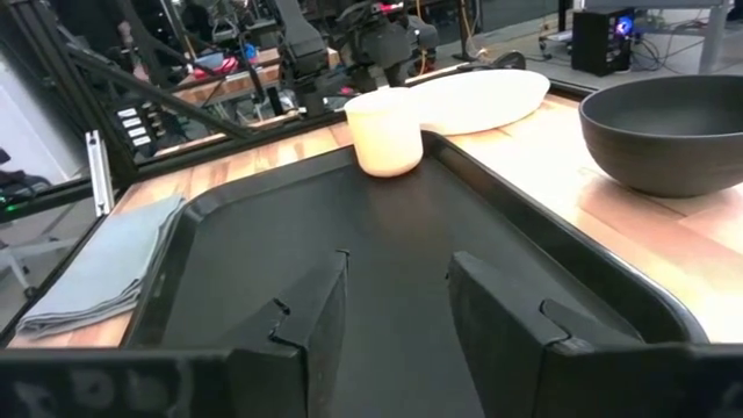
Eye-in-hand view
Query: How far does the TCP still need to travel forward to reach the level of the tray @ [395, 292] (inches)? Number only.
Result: 6.6
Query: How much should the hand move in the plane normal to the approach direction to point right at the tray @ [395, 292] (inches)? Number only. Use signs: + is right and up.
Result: (0.4, -4.5)
